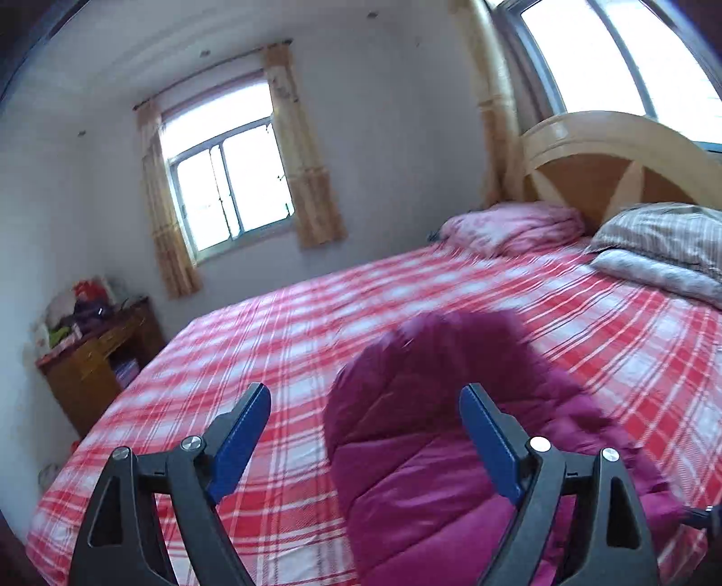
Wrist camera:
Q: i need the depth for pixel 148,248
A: 72.9 in.
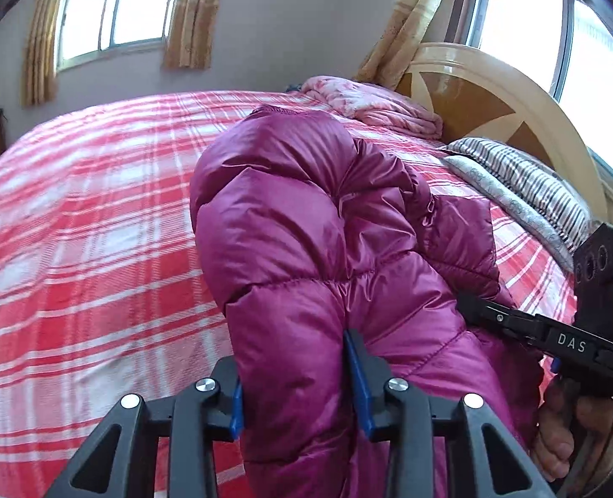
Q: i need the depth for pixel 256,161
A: 4.8 in.
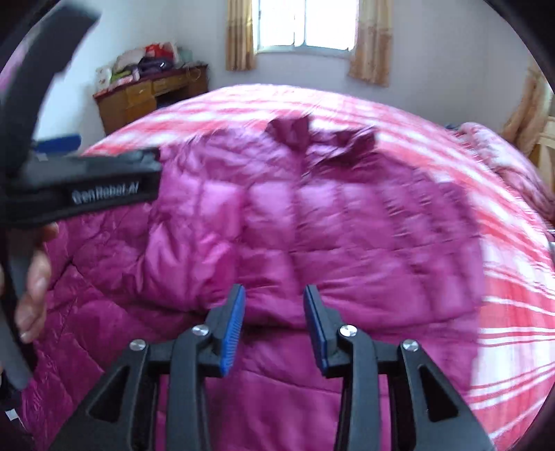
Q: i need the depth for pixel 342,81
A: 57.5 in.
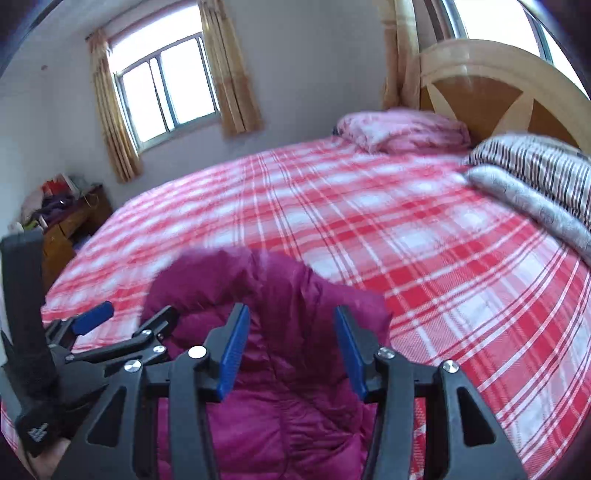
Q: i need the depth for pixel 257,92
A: 63.4 in.
